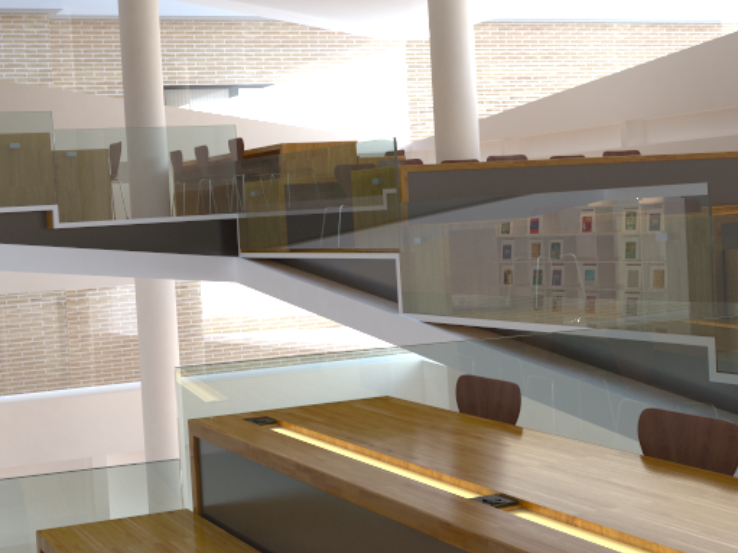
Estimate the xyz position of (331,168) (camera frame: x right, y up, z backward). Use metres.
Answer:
(-0.29, 0.81, -9.63)

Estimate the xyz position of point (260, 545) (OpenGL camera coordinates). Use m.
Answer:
(-0.32, -0.79, -3.79)

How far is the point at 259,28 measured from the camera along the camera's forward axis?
16.2m

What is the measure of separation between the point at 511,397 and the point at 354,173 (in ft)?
17.6

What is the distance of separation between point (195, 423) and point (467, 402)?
0.92 metres

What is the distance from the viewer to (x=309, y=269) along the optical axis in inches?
414

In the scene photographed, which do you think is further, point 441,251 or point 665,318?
point 441,251

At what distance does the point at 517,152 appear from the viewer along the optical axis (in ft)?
49.2

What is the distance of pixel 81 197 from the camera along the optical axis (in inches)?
411

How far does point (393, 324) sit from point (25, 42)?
7859mm

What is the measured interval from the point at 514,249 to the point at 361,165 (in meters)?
1.83

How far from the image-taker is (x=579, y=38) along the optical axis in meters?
13.7

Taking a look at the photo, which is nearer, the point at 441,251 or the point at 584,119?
the point at 441,251

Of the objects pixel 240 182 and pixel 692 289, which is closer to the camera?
pixel 692 289

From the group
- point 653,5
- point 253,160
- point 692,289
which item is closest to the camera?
point 692,289

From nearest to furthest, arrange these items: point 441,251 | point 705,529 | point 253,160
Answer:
point 705,529 < point 441,251 < point 253,160

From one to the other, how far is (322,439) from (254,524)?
12.8 inches

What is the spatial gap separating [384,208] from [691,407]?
415cm

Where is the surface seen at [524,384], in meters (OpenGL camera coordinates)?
(0.58, -0.41, -4.88)

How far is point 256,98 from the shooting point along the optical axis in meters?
16.2

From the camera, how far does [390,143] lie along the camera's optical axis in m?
8.90

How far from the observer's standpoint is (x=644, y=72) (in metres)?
12.6

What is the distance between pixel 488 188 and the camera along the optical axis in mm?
9229
